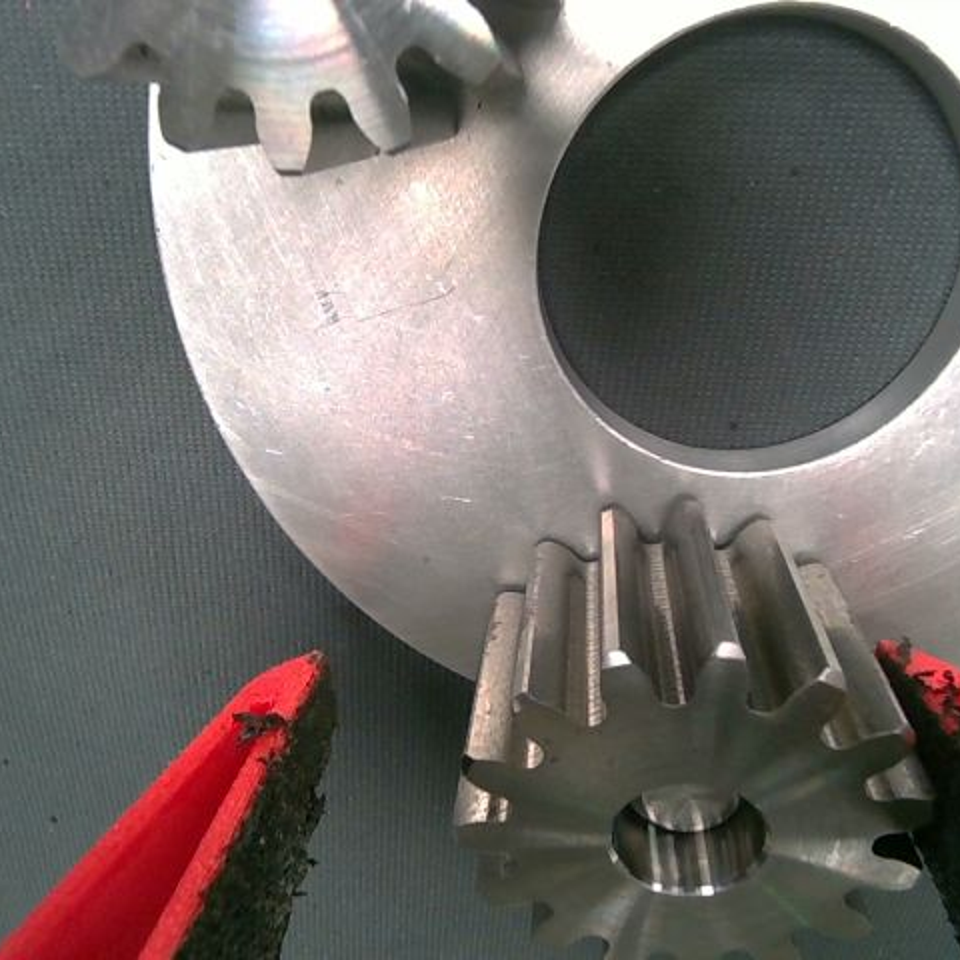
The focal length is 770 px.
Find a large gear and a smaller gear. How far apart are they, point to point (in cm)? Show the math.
Large gear: at (689, 765), depth ≈ 7.8 cm
Smaller gear: at (231, 65), depth ≈ 5.6 cm
Gap in the image plane ≈ 7.1 cm
Depth gap = 7.8 - 5.6 = 2.2 cm
Distance = √(gap in the image plane² + depth gap²) = √(7.1² + 2.2²) = 7.4 cm
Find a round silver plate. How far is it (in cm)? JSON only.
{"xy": [399, 409], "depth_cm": 9.6}
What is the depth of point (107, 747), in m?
0.134
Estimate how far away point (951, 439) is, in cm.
9.6
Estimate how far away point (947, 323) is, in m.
0.093
